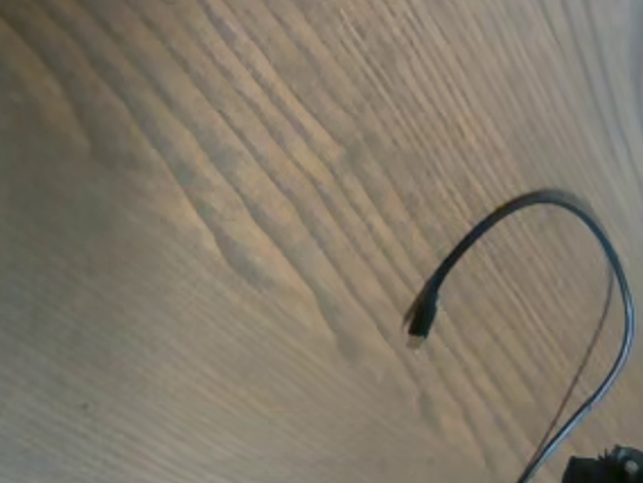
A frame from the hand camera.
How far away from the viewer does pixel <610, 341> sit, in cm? It's 51.8 centimetres away.
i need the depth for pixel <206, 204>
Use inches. Estimated at 11.3 inches.
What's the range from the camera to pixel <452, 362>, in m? Pixel <452, 362> sits about 0.420 metres away.
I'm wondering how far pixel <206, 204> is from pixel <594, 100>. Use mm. 240 millimetres
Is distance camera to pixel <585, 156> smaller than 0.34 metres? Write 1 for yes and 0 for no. 0
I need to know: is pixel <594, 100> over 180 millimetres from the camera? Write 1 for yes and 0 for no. 1
